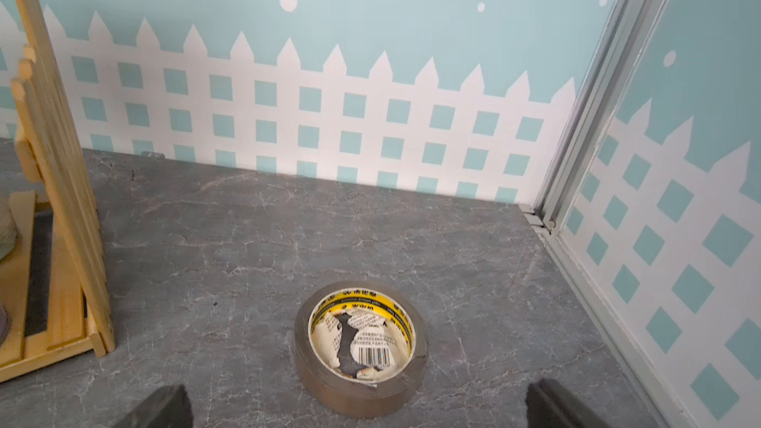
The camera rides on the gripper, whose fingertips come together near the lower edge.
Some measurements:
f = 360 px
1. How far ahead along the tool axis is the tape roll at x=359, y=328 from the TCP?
Around 144 mm to go.
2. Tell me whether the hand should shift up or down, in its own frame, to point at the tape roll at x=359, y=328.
Shift down.
